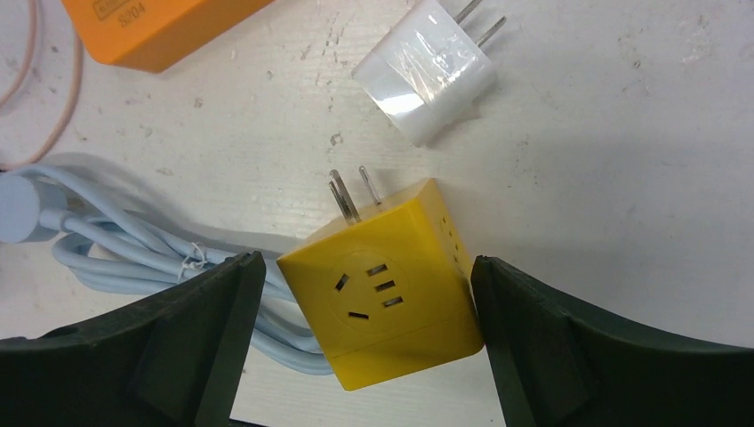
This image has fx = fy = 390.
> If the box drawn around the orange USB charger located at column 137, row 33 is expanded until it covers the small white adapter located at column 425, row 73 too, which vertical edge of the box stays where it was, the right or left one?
Left.
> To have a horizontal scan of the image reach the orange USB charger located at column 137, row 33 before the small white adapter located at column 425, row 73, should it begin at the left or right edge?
Left.
